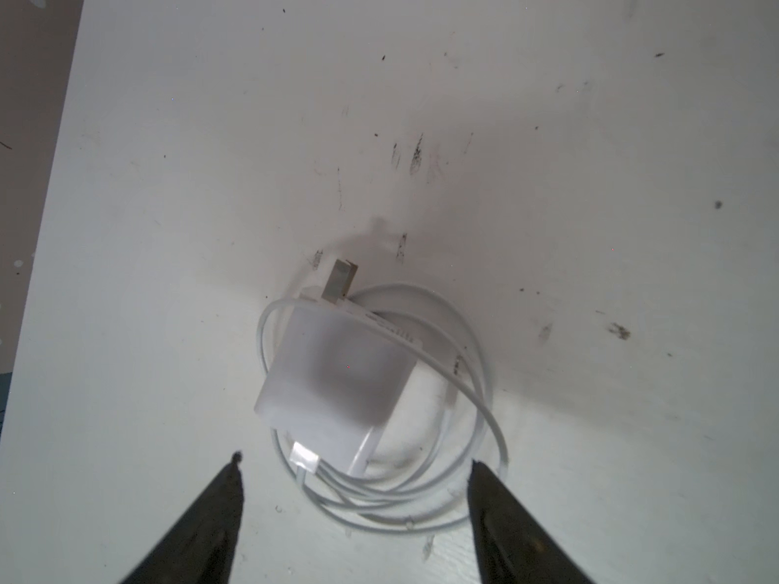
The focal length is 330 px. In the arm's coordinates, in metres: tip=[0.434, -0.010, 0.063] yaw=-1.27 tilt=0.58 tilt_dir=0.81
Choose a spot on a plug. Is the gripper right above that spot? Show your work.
Plug: pixel (330, 378)
Spot straight below the gripper: (372, 439)
Error right in the image ~ -0.016 m
Error up in the image ~ 0.021 m
Image right, in the arm's axes = (cos(yaw), sin(yaw)) = (cos(-1.27), sin(-1.27)) = (0.296, -0.955)
Image up, in the arm's axes = (-sin(yaw), cos(yaw)) = (0.955, 0.296)
Move = error right * image right + error up * image up = -0.016 * (0.296, -0.955) + 0.021 * (0.955, 0.296) = (0.015, 0.021) m
New position = tip + move = (0.434, -0.010) + (0.015, 0.021) = (0.449, 0.011) m
Length of the move = sqrt(0.015**2 + 0.021**2) = 0.026 m
Lined up (within 0.02 m)? 0.026 >= 0.02, so no
